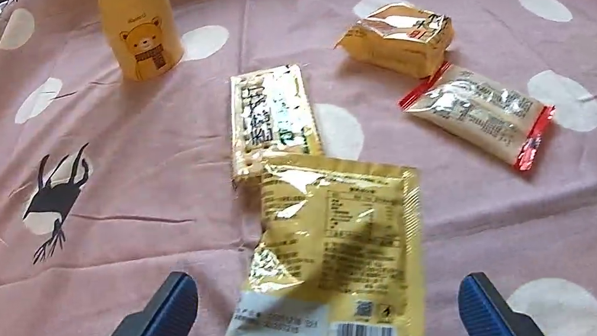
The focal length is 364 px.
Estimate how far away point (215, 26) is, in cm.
34.9
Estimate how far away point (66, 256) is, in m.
0.184
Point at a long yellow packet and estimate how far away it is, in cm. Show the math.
Location: (275, 123)
Edge pixels: (230, 132), (313, 112)
Apparent size = √((313 - 230)² + (132 - 112)²) = 85 px
Real size ≈ 5.4 cm
Depth = focal length · real size / apparent size = 364 · 5.4 / 85 = 23.1 cm
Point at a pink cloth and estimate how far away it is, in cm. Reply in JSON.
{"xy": [450, 207], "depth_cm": 19.4}
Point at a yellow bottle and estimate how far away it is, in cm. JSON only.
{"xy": [139, 20], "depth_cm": 26.2}
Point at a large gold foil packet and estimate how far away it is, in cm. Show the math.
Location: (331, 272)
Edge pixels: (250, 262), (424, 285)
Apparent size = √((424 - 250)² + (285 - 262)²) = 176 px
Real size ≈ 8.5 cm
Depth = focal length · real size / apparent size = 364 · 8.5 / 176 = 17.6 cm
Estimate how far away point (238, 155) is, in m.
0.212
